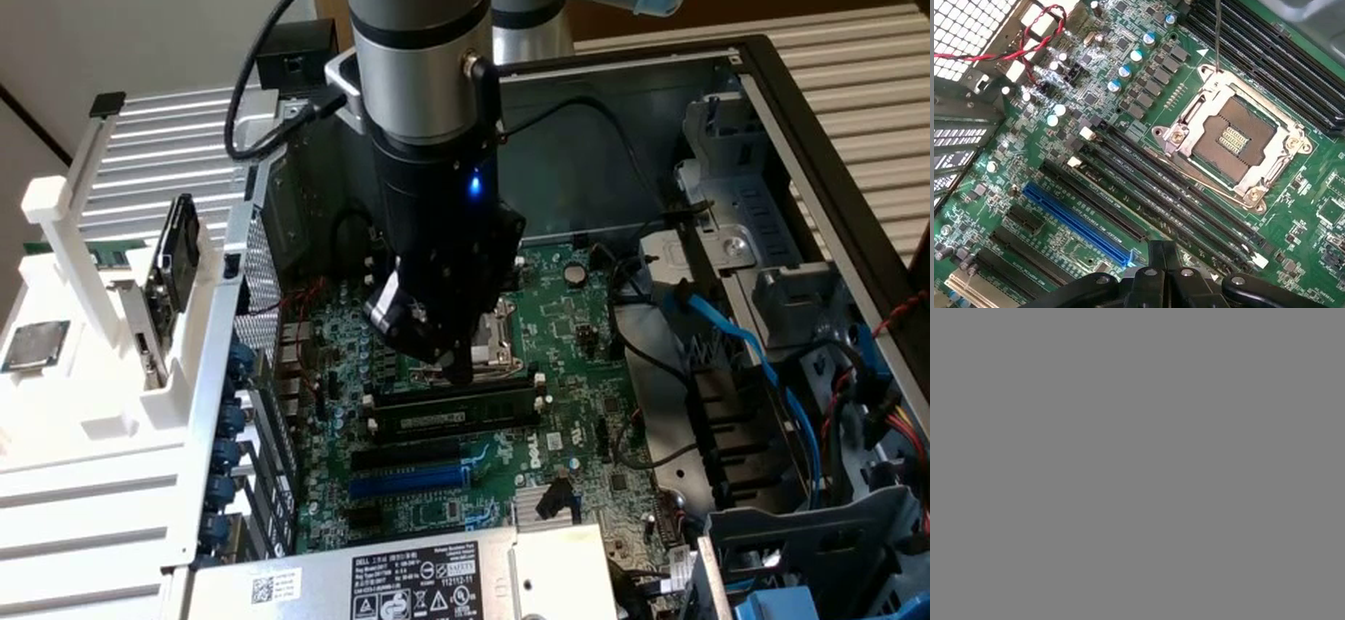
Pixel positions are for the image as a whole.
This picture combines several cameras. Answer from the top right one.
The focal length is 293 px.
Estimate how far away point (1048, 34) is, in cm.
19.3
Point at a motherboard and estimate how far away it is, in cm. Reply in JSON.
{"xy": [1148, 99], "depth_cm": 20.9}
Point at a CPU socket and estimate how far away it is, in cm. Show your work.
Location: (1234, 136)
Opposite edges: (1186, 108), (1277, 177)
Size in the image = sqrt((1277 - 1186)^2 + (177 - 108)^2) = 114 px
Real size ≈ 8.4 cm
Distance from the camera = focal length * real size / size in the image = 293 * 8.4 / 114 = 21.6 cm
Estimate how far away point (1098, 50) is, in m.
0.21
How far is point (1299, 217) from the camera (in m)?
0.22
